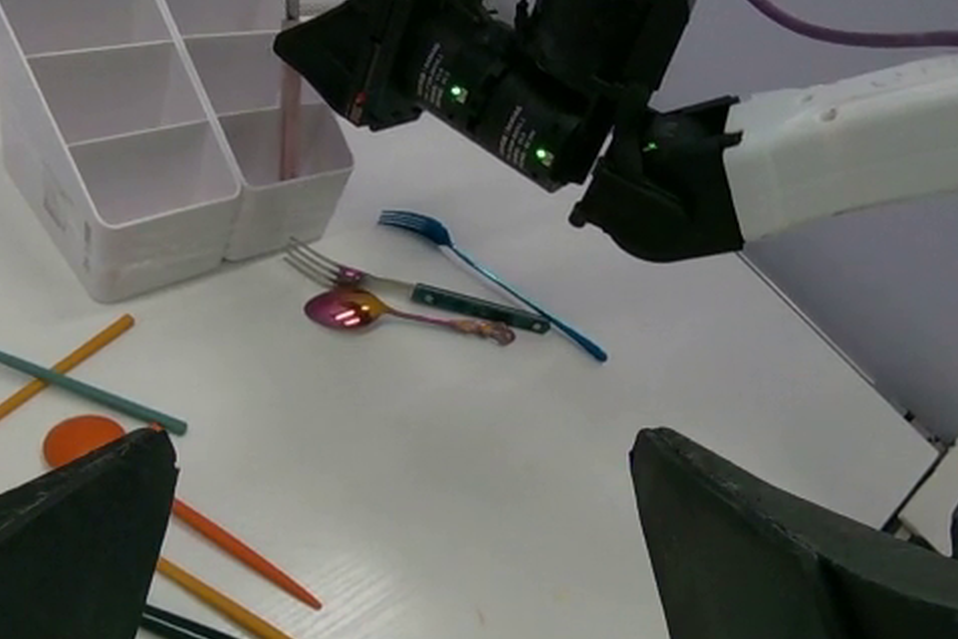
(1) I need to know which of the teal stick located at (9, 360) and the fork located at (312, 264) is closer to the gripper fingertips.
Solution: teal stick
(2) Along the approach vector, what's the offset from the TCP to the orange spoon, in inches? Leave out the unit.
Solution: 6.1
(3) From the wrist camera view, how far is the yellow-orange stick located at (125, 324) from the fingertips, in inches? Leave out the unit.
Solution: 14.9
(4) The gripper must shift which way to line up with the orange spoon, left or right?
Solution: left
